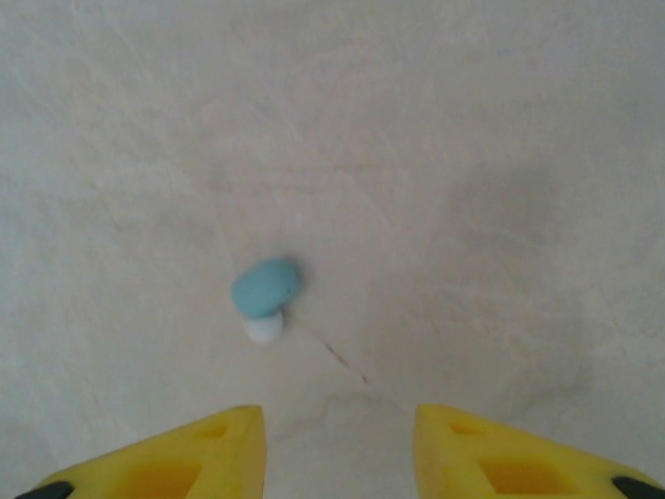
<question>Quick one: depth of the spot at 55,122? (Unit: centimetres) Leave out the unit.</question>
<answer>17.9</answer>
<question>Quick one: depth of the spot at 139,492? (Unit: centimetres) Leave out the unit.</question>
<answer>7.1</answer>
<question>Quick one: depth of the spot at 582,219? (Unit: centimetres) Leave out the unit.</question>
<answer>12.7</answer>
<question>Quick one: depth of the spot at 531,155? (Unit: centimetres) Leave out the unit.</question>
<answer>13.0</answer>
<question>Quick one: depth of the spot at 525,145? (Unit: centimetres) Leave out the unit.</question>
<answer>13.0</answer>
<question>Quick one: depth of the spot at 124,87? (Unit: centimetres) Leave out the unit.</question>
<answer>16.8</answer>
